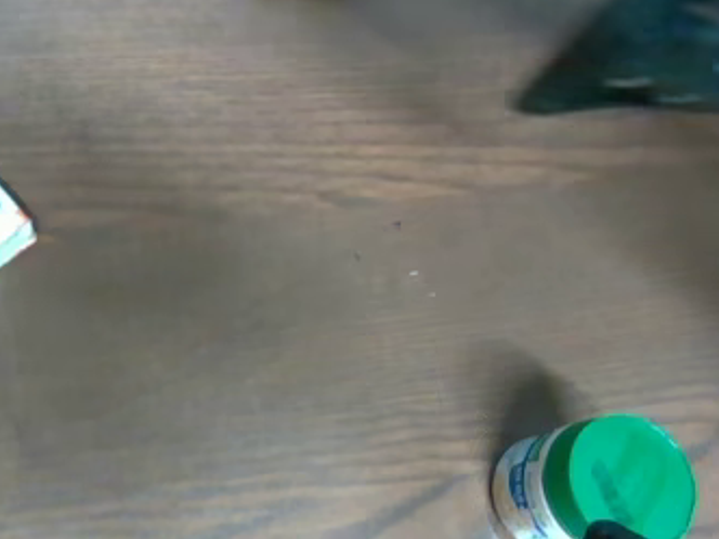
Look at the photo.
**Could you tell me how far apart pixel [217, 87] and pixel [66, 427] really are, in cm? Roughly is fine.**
~25 centimetres.

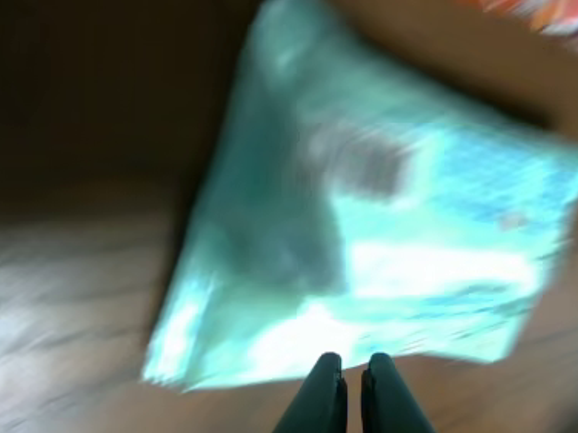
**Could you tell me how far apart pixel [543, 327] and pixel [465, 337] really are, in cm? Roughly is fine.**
~12 centimetres.

